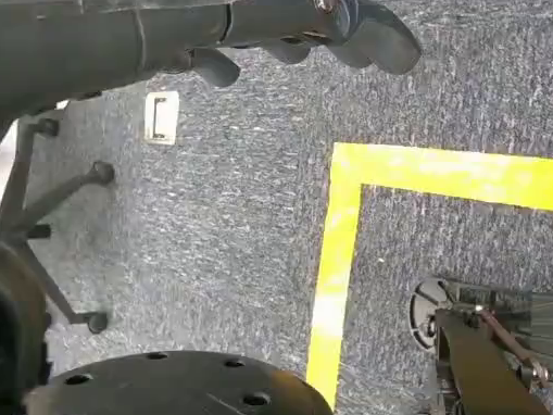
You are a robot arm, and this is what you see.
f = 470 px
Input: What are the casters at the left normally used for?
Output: Rolling a chair around
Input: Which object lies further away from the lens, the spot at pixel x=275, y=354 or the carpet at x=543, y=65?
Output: the spot at pixel x=275, y=354
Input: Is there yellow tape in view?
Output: Yes, there is.
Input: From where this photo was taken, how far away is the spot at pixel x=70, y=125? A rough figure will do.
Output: 1070 millimeters
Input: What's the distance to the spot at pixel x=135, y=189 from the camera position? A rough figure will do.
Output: 921 millimeters
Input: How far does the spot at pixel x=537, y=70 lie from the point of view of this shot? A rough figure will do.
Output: 479 millimeters
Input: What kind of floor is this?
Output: It is a floor covered in speckled grey carpet.
